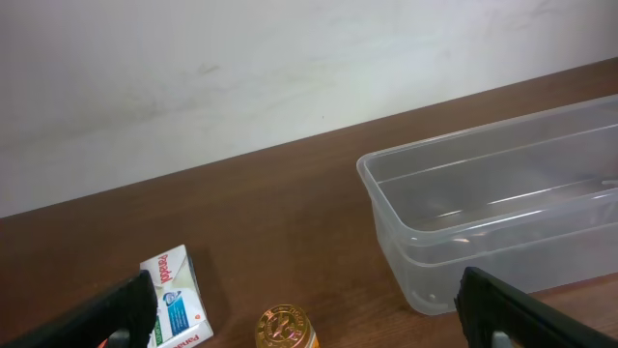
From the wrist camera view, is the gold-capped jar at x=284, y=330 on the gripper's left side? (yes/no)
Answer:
yes
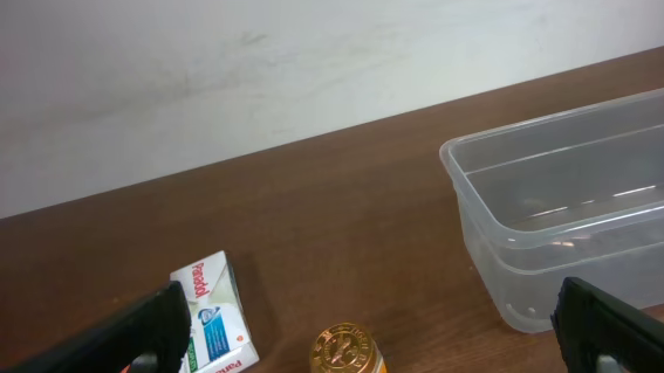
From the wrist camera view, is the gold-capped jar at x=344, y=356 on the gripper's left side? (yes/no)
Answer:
yes
